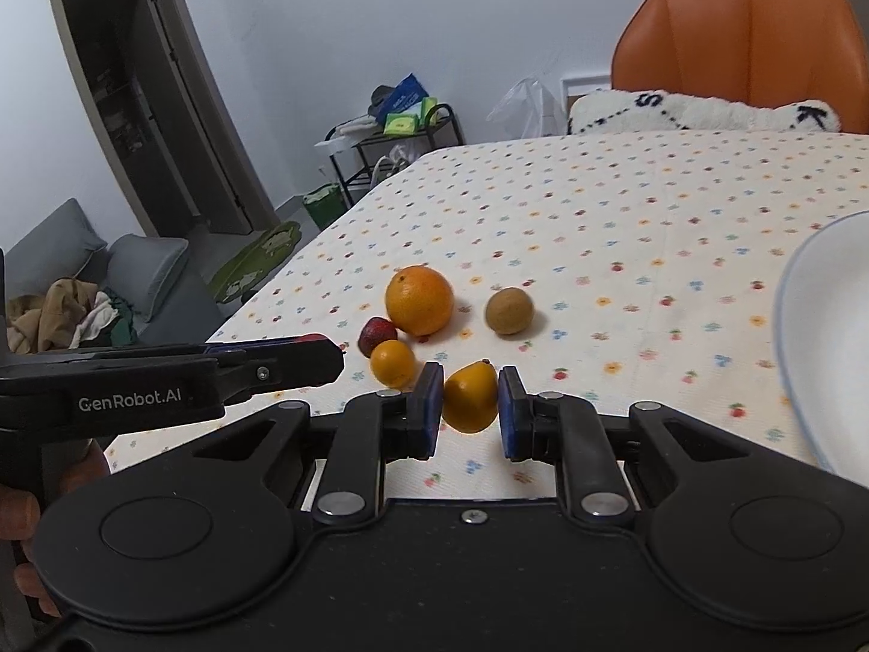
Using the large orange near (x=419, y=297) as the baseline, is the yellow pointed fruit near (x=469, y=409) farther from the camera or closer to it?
closer
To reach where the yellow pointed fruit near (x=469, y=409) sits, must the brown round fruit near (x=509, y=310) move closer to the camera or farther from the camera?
closer
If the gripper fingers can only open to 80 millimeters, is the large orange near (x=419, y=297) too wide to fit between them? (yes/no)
no
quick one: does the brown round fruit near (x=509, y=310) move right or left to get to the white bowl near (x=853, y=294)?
right
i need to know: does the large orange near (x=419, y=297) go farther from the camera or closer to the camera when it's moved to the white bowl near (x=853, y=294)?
closer
